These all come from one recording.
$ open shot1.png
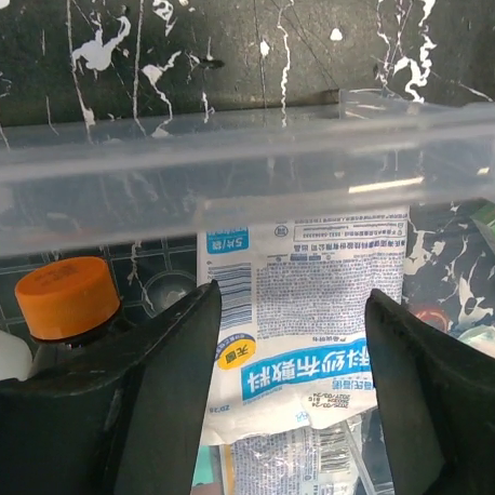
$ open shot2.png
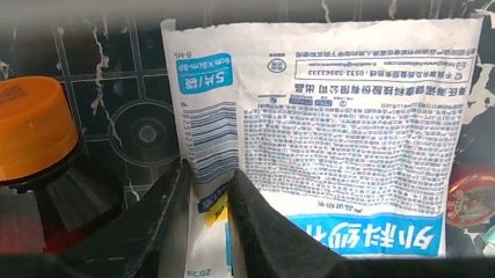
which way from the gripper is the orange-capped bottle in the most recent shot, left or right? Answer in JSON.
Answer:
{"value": "left"}
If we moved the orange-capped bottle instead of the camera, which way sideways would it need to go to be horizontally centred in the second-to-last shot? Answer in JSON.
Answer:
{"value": "right"}
